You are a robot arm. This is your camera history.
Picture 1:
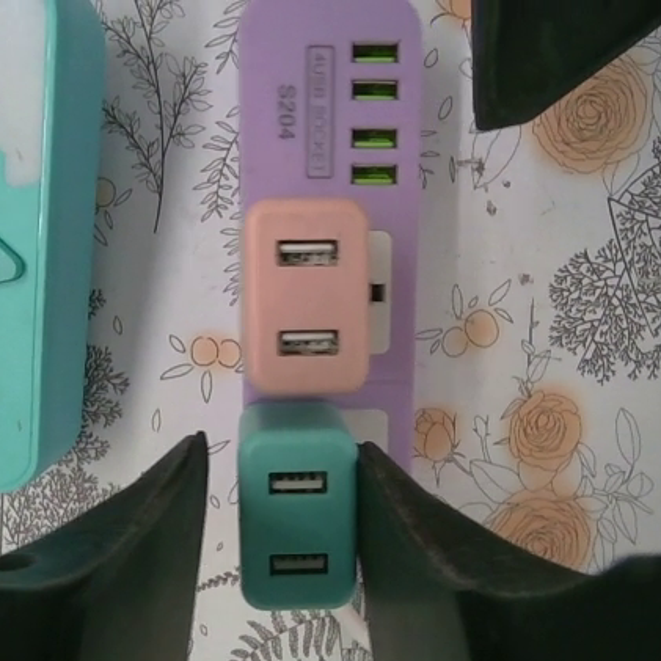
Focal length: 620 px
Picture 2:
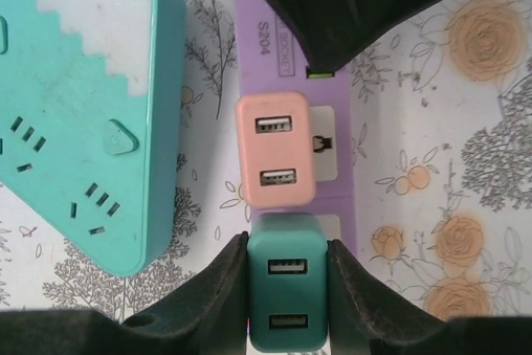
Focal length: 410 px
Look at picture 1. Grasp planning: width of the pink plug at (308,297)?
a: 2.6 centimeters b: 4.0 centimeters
a: 2.6 centimeters
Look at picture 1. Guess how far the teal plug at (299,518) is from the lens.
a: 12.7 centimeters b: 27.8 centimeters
a: 12.7 centimeters
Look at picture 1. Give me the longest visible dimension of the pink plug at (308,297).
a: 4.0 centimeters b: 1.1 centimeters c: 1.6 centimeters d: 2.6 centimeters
a: 4.0 centimeters
